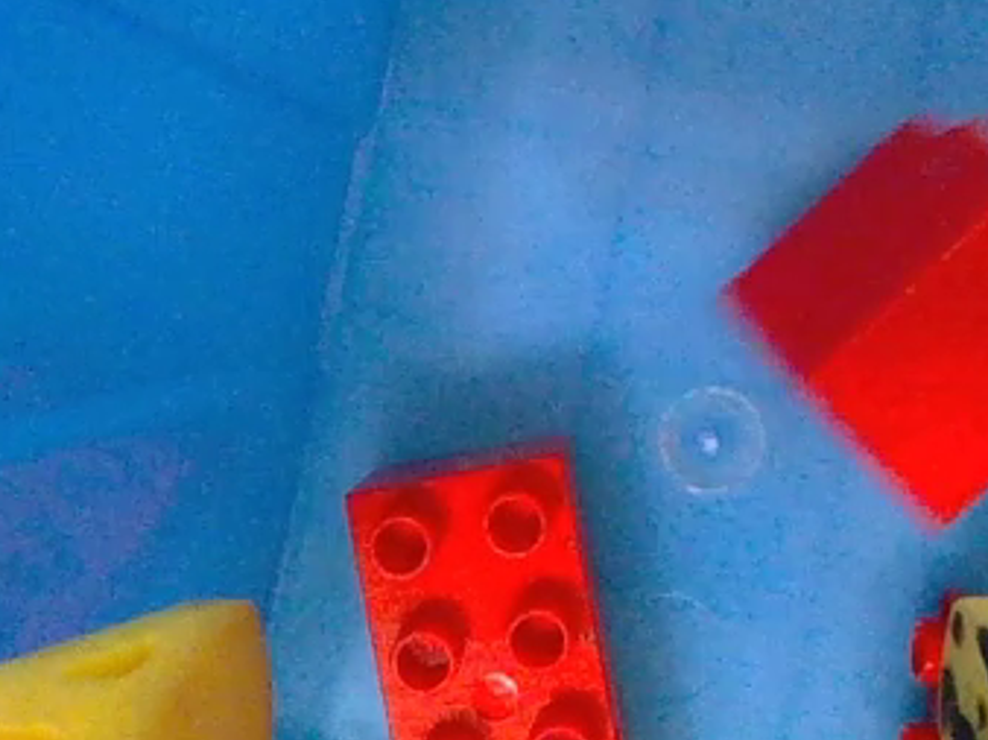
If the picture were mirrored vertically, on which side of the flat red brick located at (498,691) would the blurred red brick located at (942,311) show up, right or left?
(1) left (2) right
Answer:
2
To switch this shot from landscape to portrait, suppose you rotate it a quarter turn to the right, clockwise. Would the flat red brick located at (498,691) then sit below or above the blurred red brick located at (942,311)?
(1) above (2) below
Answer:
1
